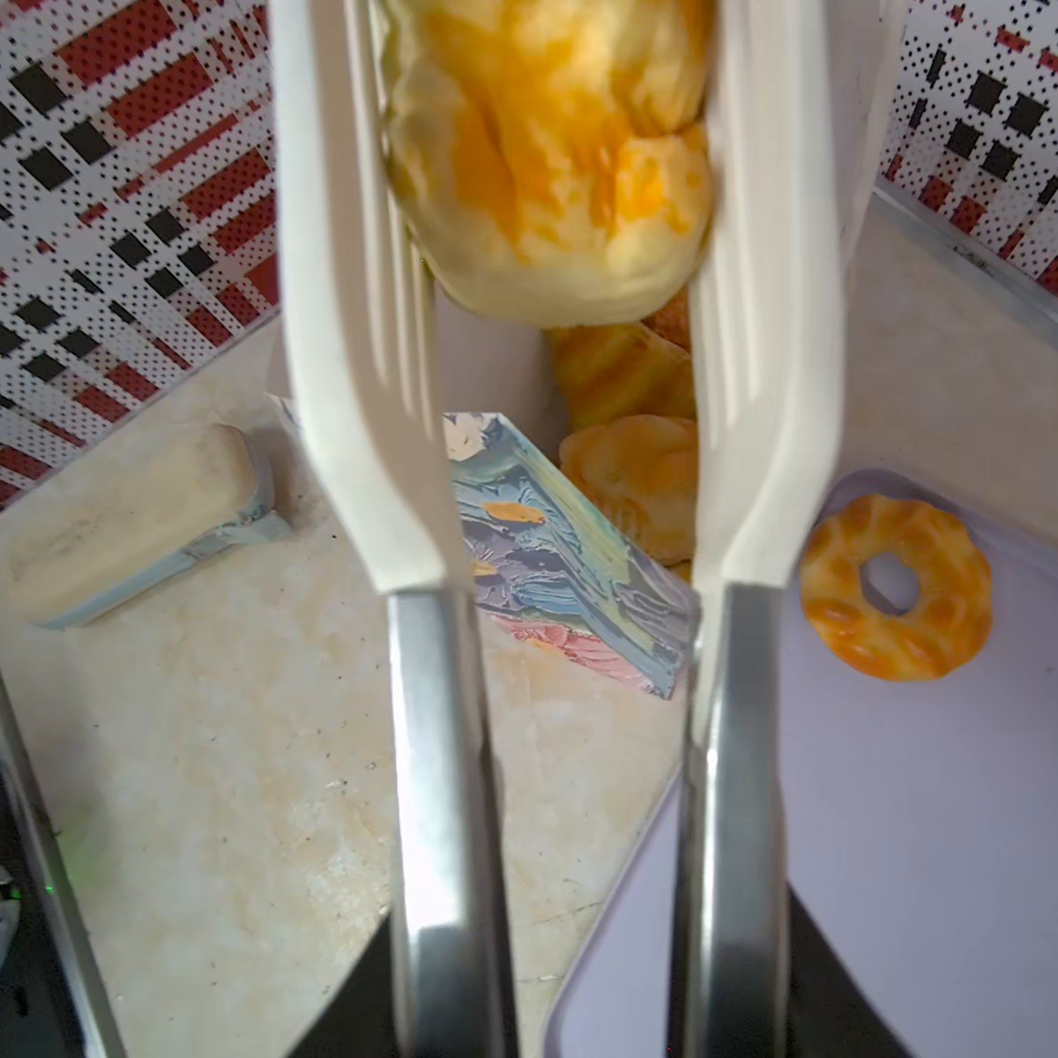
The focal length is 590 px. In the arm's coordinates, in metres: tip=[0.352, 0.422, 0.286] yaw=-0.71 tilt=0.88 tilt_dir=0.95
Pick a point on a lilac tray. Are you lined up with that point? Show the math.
Lilac tray: pixel (1045, 813)
Where the gripper would land, going straight down: (628, 810)
Offset right in the image ~ 0.219 m
Offset up in the image ~ -0.002 m
Image right, in the arm's axes = (cos(yaw), sin(yaw)) = (cos(-0.71), sin(-0.71)) = (0.758, -0.652)
Image up, in the arm's axes = (-sin(yaw), cos(yaw)) = (0.652, 0.758)
Move = offset right * image right + offset up * image up = 0.219 * (0.758, -0.652) + (-0.002) * (0.652, 0.758) = (0.165, -0.144) m
Goal = tip + move = (0.352, 0.422) + (0.165, -0.144) = (0.517, 0.278) m
Distance to move = sqrt(0.165**2 + (-0.144)**2) = 0.219 m
Lined up (within 0.02 m)? 0.219 >= 0.02, so no
